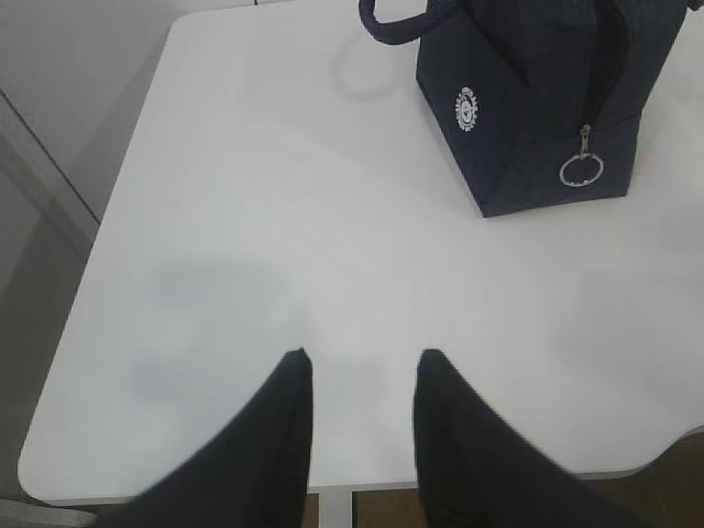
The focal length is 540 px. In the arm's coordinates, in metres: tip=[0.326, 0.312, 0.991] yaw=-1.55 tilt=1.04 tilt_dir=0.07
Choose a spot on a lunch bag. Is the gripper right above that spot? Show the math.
Lunch bag: pixel (528, 131)
Going straight down, the gripper lands: below the image
Gap right in the image ≈ 0.104 m
Gap up in the image ≈ 0.243 m
Image right, in the arm's axes = (cos(yaw), sin(yaw)) = (cos(-1.55), sin(-1.55)) = (0.021, -1.000)
Image up, in the arm's axes = (-sin(yaw), cos(yaw)) = (1.000, 0.021)
Move = gap right × image right + gap up × image up = 0.104 × (0.021, -1.000) + 0.243 × (1.000, 0.021) = (0.245, -0.099) m
Goal = tip + move = (0.326, 0.312) + (0.245, -0.099) = (0.571, 0.213) m
Distance to move = √(0.245² + (-0.099)²) = 0.264 m
Lined up (within 0.02 m)? 0.264 ≥ 0.02, so no
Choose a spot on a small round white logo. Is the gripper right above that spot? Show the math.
Small round white logo: pixel (468, 110)
Going straight down, the gripper lands: below the image
Gap right in the image ≈ 0.073 m
Gap up in the image ≈ 0.307 m
Image right, in the arm's axes = (cos(yaw), sin(yaw)) = (cos(-1.55), sin(-1.55)) = (0.021, -1.000)
Image up, in the arm's axes = (-sin(yaw), cos(yaw)) = (1.000, 0.021)
Move = gap right × image right + gap up × image up = 0.073 × (0.021, -1.000) + 0.307 × (1.000, 0.021) = (0.309, -0.067) m
Goal = tip + move = (0.326, 0.312) + (0.309, -0.067) = (0.635, 0.245) m
Distance to move = √(0.309² + (-0.067)²) = 0.316 m
Lined up (within 0.02 m)? 0.316 ≥ 0.02, so no
